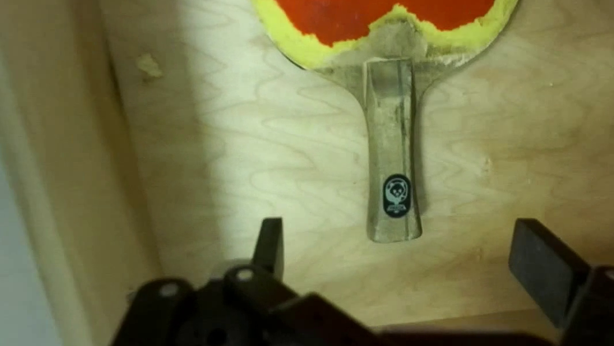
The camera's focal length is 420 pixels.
Query: Is the spot at pixel 154,236 nearer the camera than the paddle at 391,86 is? True or false?
Result: False
Query: which one is more distant the spot at pixel 81,98 or the spot at pixel 161,316
Result: The spot at pixel 81,98
Query: Is the spot at pixel 544,7 nearer than 10 centimetres to the camera or not? True or false?
Result: False
